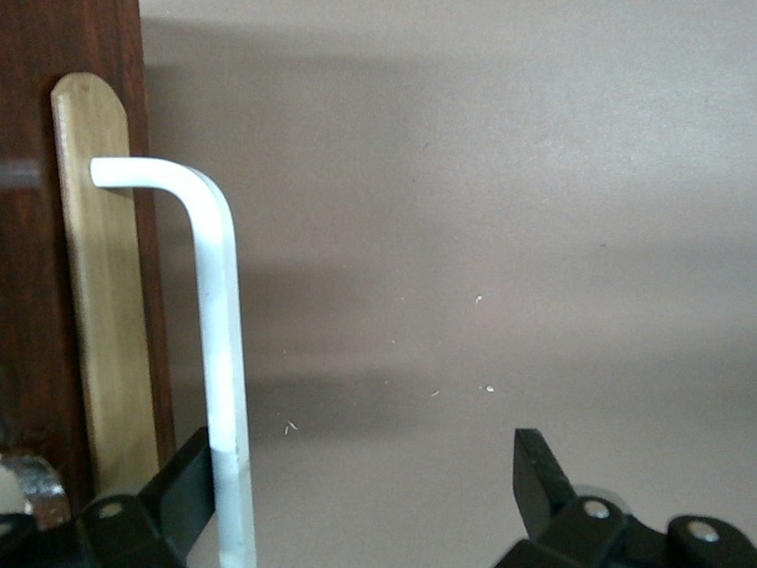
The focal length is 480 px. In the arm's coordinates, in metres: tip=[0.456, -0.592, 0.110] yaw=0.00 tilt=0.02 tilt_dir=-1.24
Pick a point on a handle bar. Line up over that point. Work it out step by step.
Handle bar: pixel (219, 331)
Spot straight below the gripper: (383, 354)
Offset right in the picture ≈ -0.037 m
Offset up in the picture ≈ 0.052 m
Picture right, in the arm's axes = (cos(yaw), sin(yaw)) = (cos(0.00), sin(0.00)) = (1.000, 0.000)
Picture up, in the arm's axes = (-sin(yaw), cos(yaw)) = (0.000, 1.000)
Move = offset right · picture right + offset up · picture up = -0.037 · (1.000, 0.000) + 0.052 · (0.000, 1.000) = (-0.037, 0.052) m
Goal = tip + move = (0.456, -0.592) + (-0.037, 0.052) = (0.419, -0.540) m
Distance to move = √((-0.037)² + 0.052²) = 0.064 m
Lined up already (within 0.02 m)? 0.064 ≥ 0.02, so no
